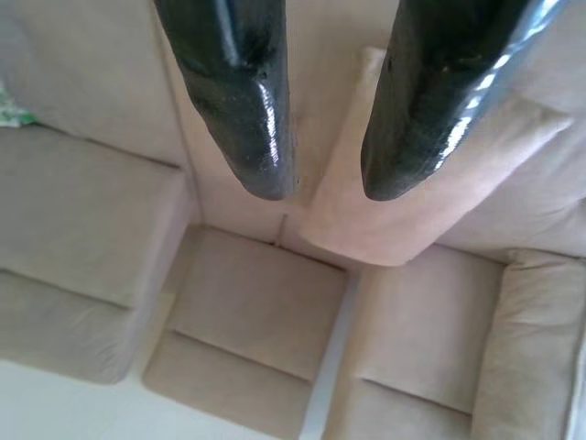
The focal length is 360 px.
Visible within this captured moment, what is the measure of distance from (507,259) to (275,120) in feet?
3.420

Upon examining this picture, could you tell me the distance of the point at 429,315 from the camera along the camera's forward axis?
3.119ft

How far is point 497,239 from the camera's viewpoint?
89.4 centimetres

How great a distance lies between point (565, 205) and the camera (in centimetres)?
75.5

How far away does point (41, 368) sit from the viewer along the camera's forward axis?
3.008 ft

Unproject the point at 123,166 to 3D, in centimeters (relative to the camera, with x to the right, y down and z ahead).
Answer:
(-46.7, -16.4, 99.7)

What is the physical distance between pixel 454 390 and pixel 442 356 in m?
0.092

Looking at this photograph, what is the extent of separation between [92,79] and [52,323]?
0.608 meters

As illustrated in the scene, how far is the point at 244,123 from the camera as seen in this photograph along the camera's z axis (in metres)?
0.062

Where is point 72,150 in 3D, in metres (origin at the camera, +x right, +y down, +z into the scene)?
(-0.605, -0.207, 0.996)

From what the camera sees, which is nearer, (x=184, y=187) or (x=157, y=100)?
(x=157, y=100)

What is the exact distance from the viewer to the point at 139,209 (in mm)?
978

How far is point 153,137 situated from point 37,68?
281 mm

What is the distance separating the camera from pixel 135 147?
982mm

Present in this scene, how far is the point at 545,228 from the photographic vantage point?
818mm

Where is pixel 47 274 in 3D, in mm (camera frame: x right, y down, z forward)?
(-646, 125, 954)

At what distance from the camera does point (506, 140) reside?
49.3cm

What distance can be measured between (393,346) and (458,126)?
37.87 inches

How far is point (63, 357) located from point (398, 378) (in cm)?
84.4
